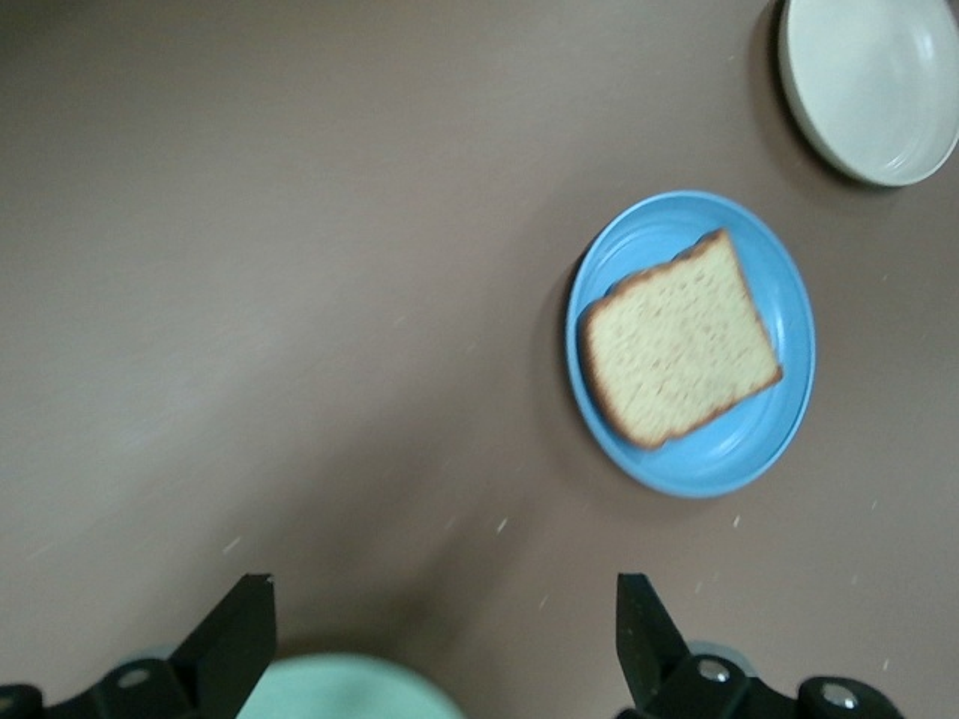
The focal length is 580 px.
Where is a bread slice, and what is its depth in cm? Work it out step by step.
Position in the image: (675, 345)
Endpoints: (637, 273), (715, 417)
Apparent size = sqrt((715 - 637)^2 + (417 - 273)^2) = 164 px
Physical size ≈ 10.9 cm
Distance = focal length * physical size / apparent size = 580 * 10.9 / 164 = 38.5 cm
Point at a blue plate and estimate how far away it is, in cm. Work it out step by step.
Position in the image: (727, 453)
Endpoints: (690, 190), (690, 496)
Apparent size = 496 - 190 = 306 px
Physical size ≈ 20.4 cm
Distance = focal length * physical size / apparent size = 580 * 20.4 / 306 = 38.7 cm
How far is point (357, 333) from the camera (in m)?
0.33
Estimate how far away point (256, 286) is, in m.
0.31
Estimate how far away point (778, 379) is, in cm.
40.6
